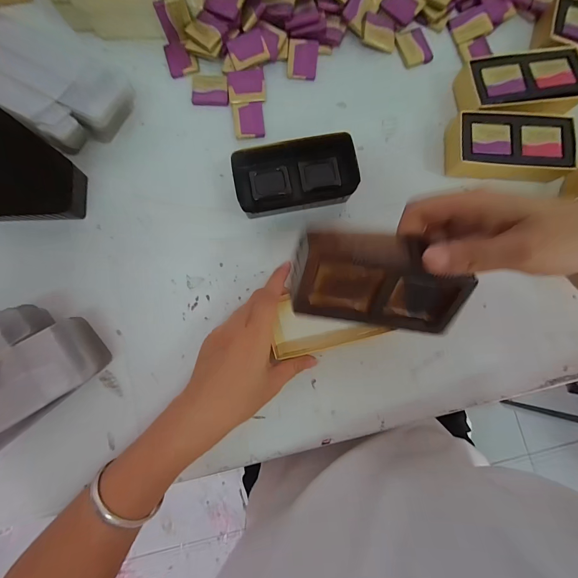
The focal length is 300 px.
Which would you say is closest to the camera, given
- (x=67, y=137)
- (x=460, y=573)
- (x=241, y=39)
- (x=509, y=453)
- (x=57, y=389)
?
(x=460, y=573)

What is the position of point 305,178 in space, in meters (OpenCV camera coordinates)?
(0.016, -0.109, 0.297)

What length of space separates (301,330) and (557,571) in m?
0.23

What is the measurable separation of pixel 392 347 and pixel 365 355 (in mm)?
28

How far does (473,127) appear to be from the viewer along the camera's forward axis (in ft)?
0.98

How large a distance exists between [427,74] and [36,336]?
474mm

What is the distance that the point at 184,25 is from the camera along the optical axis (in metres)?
0.32

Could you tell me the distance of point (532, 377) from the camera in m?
0.30

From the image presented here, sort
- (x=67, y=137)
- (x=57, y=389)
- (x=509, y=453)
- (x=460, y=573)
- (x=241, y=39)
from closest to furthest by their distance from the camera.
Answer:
(x=460, y=573) < (x=57, y=389) < (x=67, y=137) < (x=241, y=39) < (x=509, y=453)

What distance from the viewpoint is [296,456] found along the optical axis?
0.34 metres

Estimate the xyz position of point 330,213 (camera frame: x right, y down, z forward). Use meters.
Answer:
(0.044, -0.080, 0.319)

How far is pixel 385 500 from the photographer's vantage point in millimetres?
235

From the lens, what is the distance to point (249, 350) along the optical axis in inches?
9.21

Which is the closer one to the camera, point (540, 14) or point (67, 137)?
point (67, 137)

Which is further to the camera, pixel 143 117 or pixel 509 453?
pixel 509 453

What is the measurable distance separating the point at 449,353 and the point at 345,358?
4.07 inches

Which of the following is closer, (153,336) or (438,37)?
(153,336)

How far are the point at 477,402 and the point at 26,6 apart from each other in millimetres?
639

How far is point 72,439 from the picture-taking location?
29.0 cm

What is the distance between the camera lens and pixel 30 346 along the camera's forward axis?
260 millimetres

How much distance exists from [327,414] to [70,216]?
32.1 cm

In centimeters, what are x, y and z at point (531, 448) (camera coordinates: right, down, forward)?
(77.0, 50.6, 95.5)

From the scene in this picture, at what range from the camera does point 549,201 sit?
0.15 meters
